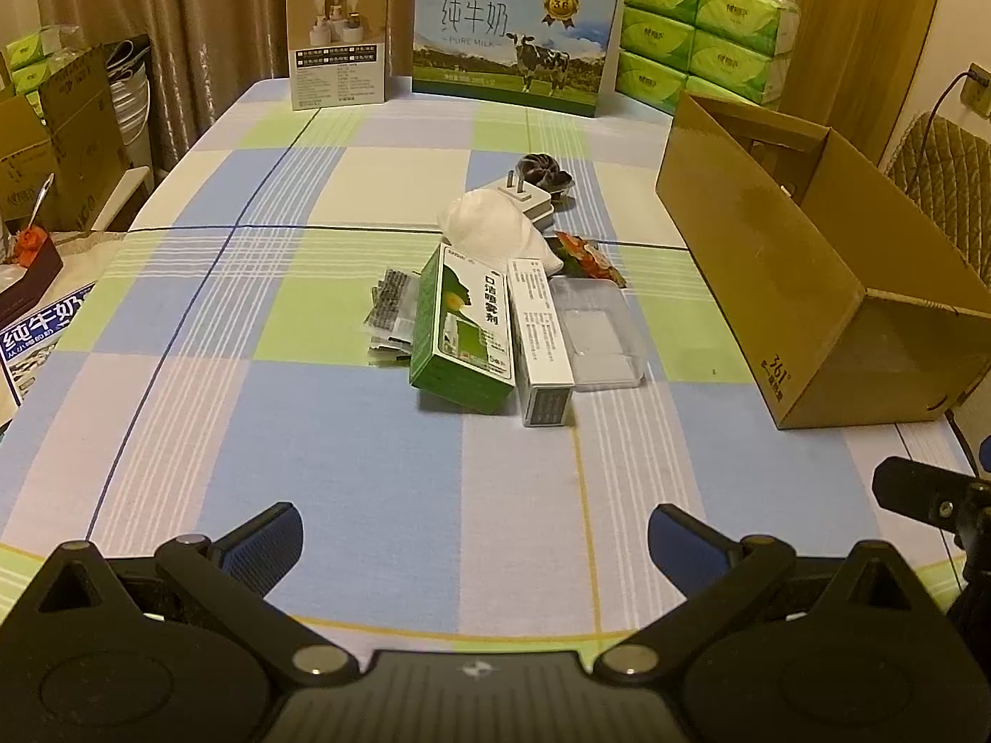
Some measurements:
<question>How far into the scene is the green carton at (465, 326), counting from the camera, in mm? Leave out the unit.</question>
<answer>317</answer>
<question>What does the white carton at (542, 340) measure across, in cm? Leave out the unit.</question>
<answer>3.1</answer>
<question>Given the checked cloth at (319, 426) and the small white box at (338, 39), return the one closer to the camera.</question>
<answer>checked cloth</answer>
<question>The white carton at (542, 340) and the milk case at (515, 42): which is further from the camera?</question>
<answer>milk case</answer>
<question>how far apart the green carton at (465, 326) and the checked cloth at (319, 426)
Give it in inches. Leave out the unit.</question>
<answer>4.2</answer>
